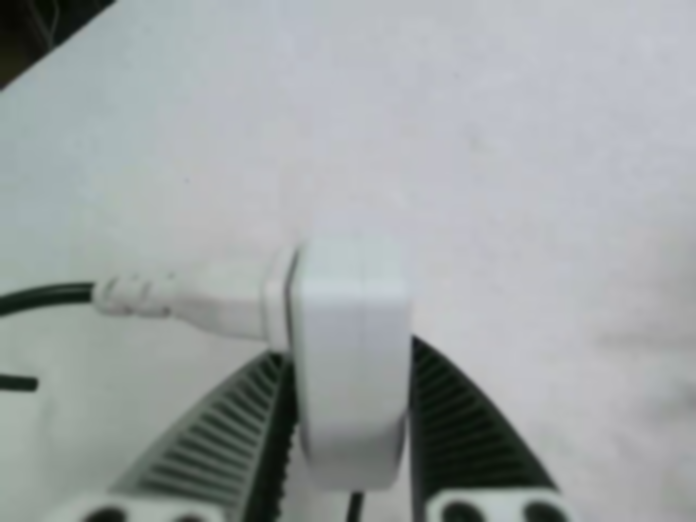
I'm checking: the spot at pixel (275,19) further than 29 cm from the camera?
no
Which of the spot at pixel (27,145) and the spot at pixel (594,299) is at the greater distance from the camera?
the spot at pixel (27,145)
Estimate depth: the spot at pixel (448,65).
approx. 17.9 cm
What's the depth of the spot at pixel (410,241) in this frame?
approx. 17.5 cm
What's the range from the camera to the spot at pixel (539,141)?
approx. 16.8 cm
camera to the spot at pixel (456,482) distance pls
approx. 8.5 cm
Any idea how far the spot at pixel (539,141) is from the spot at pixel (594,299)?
approx. 5.5 cm
